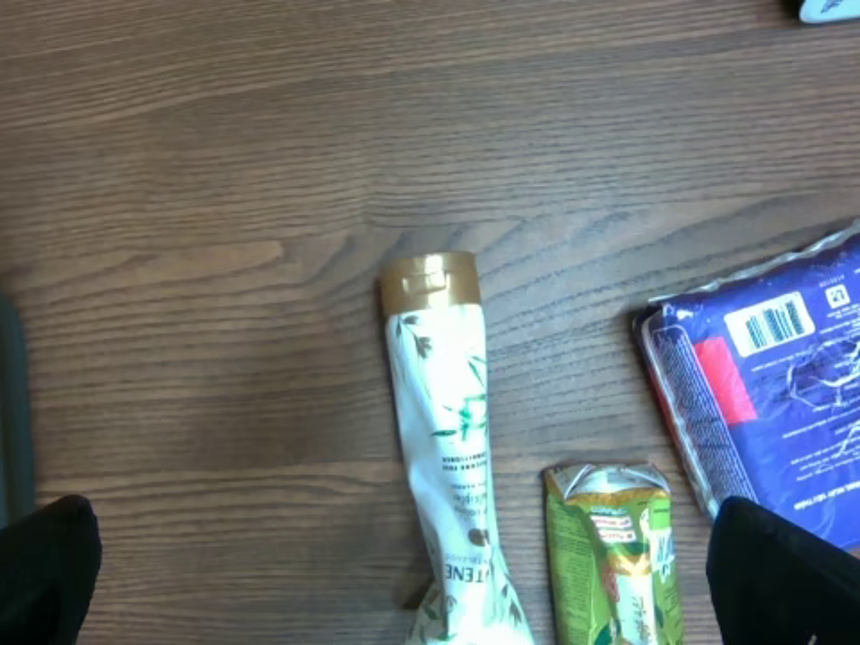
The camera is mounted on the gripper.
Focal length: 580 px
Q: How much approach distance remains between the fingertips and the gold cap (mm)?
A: approx. 178 millimeters
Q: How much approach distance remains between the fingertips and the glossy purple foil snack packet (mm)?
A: approx. 143 millimeters
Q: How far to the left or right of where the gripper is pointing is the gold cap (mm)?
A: 19 millimeters to the right
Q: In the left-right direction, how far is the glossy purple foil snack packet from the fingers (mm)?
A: 173 millimeters to the right
